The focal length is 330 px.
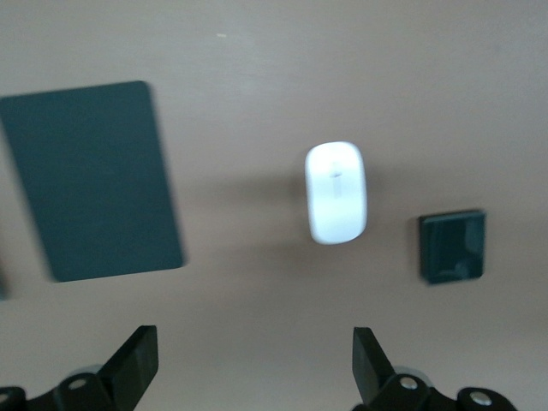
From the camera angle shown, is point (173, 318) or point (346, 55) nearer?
point (346, 55)

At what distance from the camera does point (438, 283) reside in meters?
0.406

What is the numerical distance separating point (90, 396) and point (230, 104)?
29.9cm

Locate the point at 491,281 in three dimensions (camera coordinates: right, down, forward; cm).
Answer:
(27.2, 9.1, 41.5)

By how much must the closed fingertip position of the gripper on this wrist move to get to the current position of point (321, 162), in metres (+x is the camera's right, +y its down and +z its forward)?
(0.058, -0.112, 0.186)

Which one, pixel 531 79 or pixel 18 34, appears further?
pixel 531 79

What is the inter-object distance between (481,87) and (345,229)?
0.690ft

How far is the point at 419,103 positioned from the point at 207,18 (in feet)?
0.772

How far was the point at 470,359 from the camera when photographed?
17.48 inches

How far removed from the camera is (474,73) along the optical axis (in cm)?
34.9

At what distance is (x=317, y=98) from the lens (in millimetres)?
349

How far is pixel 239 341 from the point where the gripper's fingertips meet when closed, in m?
0.280

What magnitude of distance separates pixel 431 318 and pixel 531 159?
0.734ft

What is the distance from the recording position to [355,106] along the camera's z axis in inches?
13.90

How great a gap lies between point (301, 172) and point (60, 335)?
35.8 centimetres

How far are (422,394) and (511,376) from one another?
48.6cm

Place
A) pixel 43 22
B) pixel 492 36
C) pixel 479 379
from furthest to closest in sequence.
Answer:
1. pixel 479 379
2. pixel 492 36
3. pixel 43 22

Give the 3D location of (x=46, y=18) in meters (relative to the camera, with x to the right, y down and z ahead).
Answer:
(-0.222, -0.184, 0.319)

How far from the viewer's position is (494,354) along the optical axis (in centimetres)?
44.3

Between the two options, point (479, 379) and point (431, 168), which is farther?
point (479, 379)

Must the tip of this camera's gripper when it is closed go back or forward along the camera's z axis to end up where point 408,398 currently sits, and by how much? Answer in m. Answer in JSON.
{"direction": "back", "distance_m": 0.068}

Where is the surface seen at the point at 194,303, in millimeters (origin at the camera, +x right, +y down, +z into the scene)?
(-100, 115, 404)

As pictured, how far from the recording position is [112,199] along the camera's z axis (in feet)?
1.201

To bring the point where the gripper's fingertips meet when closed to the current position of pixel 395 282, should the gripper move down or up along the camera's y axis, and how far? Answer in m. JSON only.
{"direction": "down", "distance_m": 0.028}

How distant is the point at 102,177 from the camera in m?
0.359

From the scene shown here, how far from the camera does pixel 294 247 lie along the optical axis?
39.1 cm

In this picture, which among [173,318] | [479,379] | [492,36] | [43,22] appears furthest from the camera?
[479,379]
